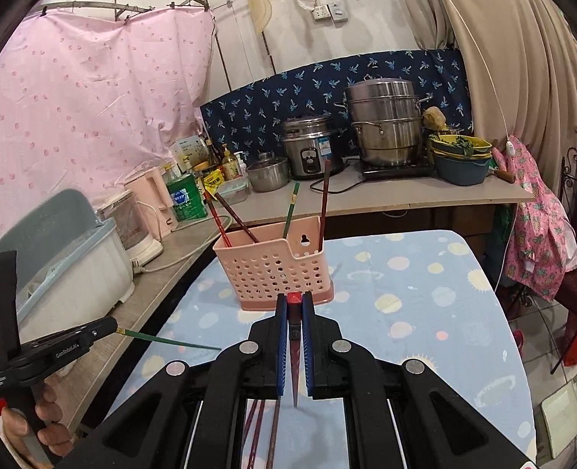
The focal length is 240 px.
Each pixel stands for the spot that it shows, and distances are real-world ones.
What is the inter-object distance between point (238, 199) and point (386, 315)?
75.4cm

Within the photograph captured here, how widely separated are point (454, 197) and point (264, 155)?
0.748m

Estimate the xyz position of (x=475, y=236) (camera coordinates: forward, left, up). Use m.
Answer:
(0.695, -0.710, -0.002)

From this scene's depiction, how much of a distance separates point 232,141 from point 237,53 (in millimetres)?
559

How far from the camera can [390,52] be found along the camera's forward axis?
2.608 feet

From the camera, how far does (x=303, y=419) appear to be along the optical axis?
9.27 inches

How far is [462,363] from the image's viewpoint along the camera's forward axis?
0.728 ft

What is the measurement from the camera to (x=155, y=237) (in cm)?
74.7

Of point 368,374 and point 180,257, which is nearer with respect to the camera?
point 368,374

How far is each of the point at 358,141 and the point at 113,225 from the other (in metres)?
0.844

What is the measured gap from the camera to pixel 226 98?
1.125 meters

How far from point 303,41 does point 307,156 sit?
2.387 feet

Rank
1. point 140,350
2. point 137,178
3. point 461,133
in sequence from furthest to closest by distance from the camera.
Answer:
point 461,133 > point 137,178 > point 140,350

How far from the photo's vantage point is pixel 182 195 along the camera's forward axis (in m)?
0.823

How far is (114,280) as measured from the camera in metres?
0.428

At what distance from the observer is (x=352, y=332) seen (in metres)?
0.340

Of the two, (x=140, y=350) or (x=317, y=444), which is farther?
(x=140, y=350)

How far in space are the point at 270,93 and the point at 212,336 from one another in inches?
44.47

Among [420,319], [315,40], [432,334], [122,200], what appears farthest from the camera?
[315,40]

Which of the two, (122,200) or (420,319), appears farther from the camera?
(122,200)

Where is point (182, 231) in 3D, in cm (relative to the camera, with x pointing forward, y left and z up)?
(76.8, 36.9, 1.1)

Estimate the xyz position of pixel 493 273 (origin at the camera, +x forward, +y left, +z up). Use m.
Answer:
(0.726, -0.885, -0.161)

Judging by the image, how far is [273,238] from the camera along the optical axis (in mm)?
434
